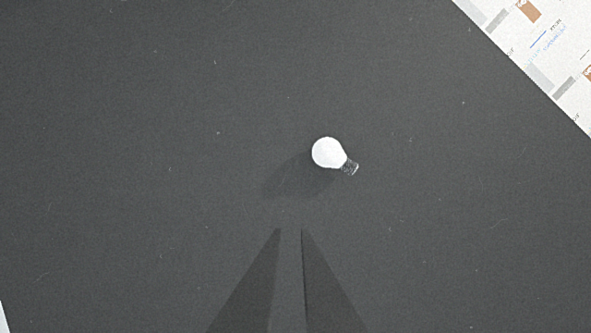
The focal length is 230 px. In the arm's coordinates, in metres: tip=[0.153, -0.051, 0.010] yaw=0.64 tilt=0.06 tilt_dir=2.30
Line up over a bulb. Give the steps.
Bulb: pixel (332, 155)
Where the gripper would land: (292, 192)
Gap right in the picture: about 0.029 m
Gap up in the picture: about 0.034 m
Picture right, in the arm's axes = (cos(yaw), sin(yaw)) = (cos(0.64), sin(0.64)) = (0.802, 0.597)
Picture up, in the arm's axes = (-sin(yaw), cos(yaw)) = (-0.597, 0.802)
Move = gap right * picture right + gap up * picture up = 0.029 * (0.802, 0.597) + 0.034 * (-0.597, 0.802) = (0.003, 0.045) m
Goal = tip + move = (0.153, -0.051) + (0.003, 0.045) = (0.156, -0.006) m
Length of the move = sqrt(0.003^2 + 0.045^2) = 0.045 m
Lined up before the move (within 0.02 m)? 0.045 >= 0.02, so no
